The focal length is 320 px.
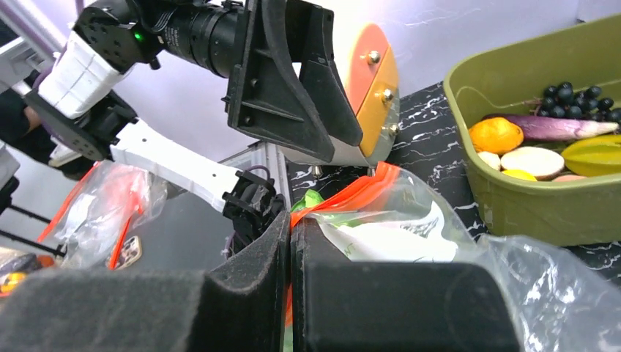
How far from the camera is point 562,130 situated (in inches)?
17.94

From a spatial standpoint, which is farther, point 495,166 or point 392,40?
point 392,40

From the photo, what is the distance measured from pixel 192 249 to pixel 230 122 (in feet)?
1.666

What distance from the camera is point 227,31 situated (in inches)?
10.06

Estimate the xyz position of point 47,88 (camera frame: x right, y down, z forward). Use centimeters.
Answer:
(-34.0, -11.8, 40.6)

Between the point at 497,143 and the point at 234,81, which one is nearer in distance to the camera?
the point at 234,81

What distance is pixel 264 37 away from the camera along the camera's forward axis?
0.223 metres

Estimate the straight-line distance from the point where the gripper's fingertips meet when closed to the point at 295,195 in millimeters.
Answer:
521

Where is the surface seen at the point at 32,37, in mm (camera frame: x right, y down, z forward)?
(-546, -277, 617)

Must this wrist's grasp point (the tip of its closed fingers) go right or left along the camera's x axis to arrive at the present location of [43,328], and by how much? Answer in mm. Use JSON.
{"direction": "left", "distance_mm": 18}

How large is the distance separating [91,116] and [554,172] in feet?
2.161

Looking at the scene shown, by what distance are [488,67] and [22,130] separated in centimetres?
163.3

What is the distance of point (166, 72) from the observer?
69.5 centimetres

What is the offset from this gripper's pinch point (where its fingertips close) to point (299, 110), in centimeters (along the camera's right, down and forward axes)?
(0.0, -6.8, 8.7)

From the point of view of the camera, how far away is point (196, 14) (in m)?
0.267

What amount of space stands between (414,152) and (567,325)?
1.174 feet

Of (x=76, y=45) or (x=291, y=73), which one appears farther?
(x=76, y=45)

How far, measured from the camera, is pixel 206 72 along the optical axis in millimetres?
708

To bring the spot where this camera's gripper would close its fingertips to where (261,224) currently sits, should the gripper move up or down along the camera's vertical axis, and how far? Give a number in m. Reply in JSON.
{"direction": "down", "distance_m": 0.056}

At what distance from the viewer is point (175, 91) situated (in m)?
0.727

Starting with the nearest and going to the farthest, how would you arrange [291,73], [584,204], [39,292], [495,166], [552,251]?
[39,292] → [291,73] → [584,204] → [552,251] → [495,166]

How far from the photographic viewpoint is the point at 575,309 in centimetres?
36.3

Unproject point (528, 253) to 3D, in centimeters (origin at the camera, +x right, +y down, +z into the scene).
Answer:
(27.5, 9.4, 39.7)

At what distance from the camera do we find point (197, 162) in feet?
1.670

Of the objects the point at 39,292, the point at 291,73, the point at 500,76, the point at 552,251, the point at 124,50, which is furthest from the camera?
the point at 500,76

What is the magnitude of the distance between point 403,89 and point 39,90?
67.8 centimetres

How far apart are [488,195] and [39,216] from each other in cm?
239.0
